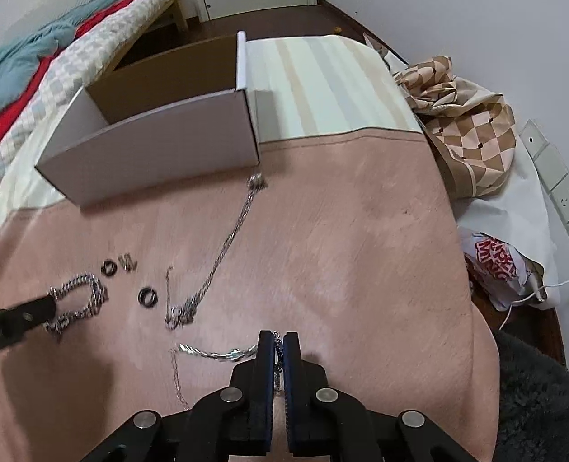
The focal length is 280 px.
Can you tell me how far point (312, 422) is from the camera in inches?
2.34

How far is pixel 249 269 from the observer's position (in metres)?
0.17

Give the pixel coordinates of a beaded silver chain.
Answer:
(225,356)

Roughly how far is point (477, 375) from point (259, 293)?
0.16 m

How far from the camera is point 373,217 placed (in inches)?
7.19

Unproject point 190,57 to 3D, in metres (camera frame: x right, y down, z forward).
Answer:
(-0.088, -0.173, 0.222)

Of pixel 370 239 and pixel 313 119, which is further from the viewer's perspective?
pixel 313 119

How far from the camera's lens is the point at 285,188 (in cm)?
19.9

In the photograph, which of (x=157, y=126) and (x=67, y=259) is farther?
(x=67, y=259)

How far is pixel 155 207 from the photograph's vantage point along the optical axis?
20.2cm

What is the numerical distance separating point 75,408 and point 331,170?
0.26m

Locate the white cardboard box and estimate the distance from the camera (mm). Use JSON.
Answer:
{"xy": [153, 161], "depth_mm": 189}

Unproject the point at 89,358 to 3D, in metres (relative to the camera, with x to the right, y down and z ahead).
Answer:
(-0.139, 0.085, 0.145)

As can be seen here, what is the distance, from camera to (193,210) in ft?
0.65

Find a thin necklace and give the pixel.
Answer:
[230, 237]

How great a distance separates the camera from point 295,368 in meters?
0.09

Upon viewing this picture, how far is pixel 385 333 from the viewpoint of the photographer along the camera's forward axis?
0.473ft

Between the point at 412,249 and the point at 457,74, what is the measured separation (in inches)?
36.14

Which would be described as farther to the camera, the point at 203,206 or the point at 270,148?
the point at 270,148

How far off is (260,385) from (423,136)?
243mm
